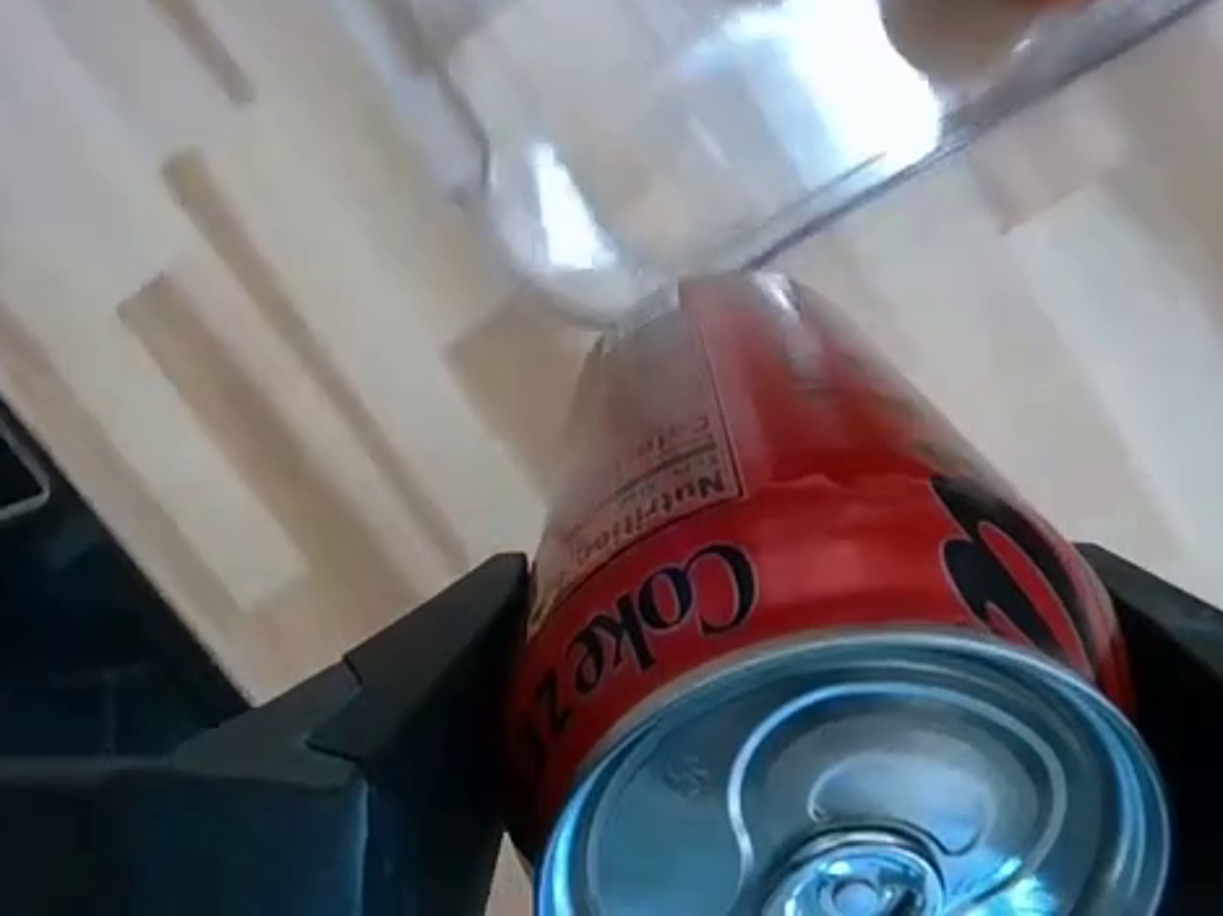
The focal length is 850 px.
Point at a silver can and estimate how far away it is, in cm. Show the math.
Pixel: (890, 771)
Edge pixels: (588, 772), (1156, 772)
Apparent size = 1156 - 588 = 568 px
Real size ~ 4.6 cm
Depth = focal length * real size / apparent size = 850 * 4.6 / 568 = 6.9 cm
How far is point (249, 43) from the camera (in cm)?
26.5
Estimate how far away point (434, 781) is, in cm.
7.3
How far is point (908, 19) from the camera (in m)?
0.255
